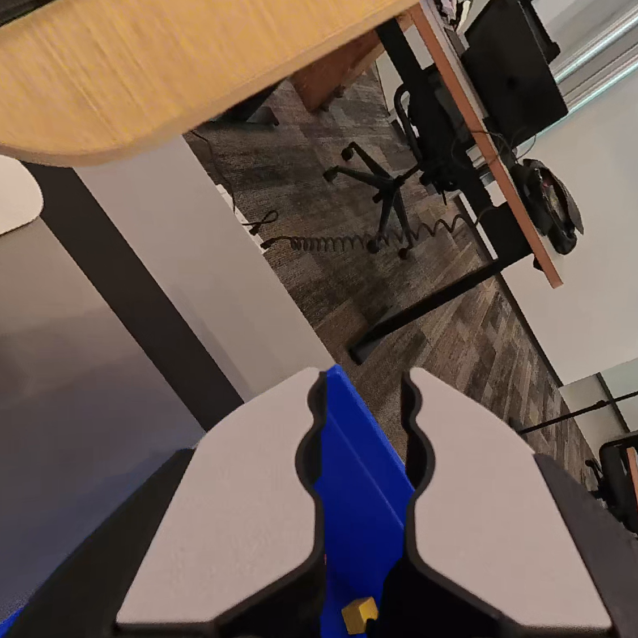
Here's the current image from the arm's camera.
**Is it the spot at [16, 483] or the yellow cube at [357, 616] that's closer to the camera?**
The spot at [16, 483]

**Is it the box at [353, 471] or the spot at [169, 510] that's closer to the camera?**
The spot at [169, 510]

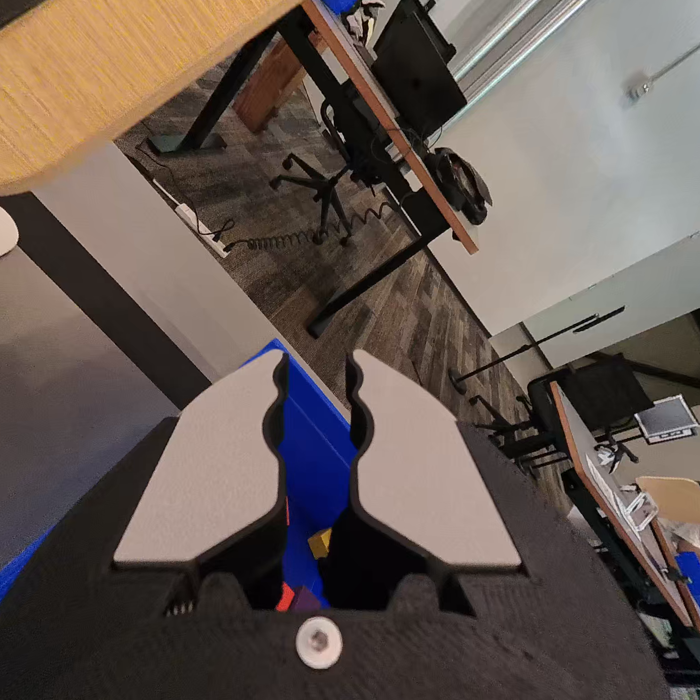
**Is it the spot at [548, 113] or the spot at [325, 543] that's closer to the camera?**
The spot at [325, 543]

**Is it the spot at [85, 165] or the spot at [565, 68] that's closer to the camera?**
The spot at [85, 165]

